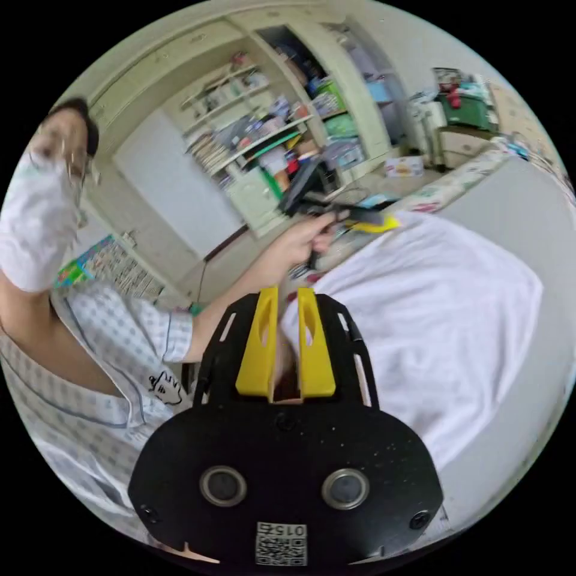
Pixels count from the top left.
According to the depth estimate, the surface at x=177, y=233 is 221 cm from the camera.
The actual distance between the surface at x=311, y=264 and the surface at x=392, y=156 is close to 274 cm.
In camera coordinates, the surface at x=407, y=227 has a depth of 26 cm.
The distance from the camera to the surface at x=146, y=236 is 147 cm.
